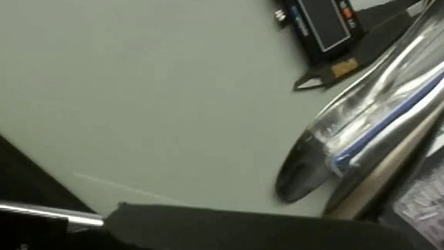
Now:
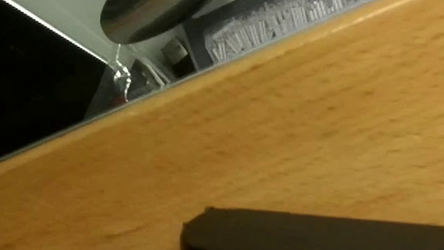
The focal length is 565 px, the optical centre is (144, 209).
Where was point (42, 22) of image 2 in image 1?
hidden
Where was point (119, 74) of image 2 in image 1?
out of view
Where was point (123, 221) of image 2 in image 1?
out of view
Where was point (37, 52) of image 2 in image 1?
out of view
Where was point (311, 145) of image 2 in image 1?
out of view
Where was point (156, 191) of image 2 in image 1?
out of view
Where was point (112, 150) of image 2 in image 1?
out of view
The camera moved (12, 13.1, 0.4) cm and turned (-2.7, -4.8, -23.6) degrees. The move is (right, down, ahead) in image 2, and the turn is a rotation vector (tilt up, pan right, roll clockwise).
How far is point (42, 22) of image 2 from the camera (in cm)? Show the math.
Same point in image 1: hidden, so can't triangulate
Estimated depth ≈ 31.9 cm
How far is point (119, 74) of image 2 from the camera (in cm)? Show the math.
Same point in image 1: out of view, so can't triangulate
Estimated depth ≈ 31.0 cm
